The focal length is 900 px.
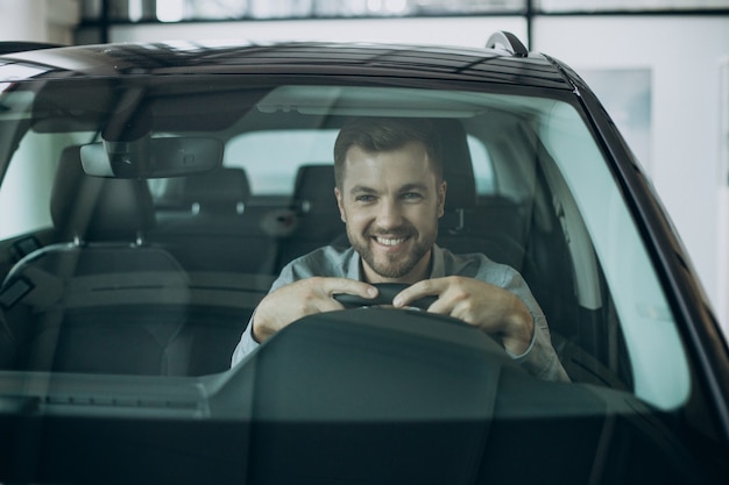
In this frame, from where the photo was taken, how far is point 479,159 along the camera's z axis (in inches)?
126

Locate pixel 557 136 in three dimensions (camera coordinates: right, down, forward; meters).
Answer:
(0.30, -0.16, 1.39)

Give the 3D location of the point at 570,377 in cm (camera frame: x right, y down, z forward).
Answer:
(28, 18, 122)

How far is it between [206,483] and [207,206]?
1112mm

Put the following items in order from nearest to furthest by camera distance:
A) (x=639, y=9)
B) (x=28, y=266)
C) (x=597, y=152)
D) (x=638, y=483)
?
(x=638, y=483) < (x=597, y=152) < (x=28, y=266) < (x=639, y=9)

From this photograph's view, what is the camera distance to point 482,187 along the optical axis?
338cm

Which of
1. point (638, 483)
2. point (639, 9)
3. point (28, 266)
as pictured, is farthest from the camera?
point (639, 9)

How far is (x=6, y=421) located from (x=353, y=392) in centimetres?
43

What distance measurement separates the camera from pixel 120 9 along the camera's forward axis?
7.29 m

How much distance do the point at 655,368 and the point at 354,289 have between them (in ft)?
1.30

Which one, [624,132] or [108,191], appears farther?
[624,132]

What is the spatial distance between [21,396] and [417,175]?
1.99 feet

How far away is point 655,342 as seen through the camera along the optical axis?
1.13 meters

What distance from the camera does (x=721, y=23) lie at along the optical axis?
7.16 m

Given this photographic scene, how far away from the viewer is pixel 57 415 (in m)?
1.12

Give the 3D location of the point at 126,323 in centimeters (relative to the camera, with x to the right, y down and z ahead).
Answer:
(-36, 12, 137)

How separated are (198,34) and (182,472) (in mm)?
6656

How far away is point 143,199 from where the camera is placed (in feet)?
5.53

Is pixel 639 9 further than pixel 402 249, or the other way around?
pixel 639 9

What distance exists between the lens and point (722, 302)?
5645 millimetres

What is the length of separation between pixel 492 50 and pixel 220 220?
65 centimetres

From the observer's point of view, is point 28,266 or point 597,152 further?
point 28,266

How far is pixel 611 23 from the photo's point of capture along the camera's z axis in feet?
23.6
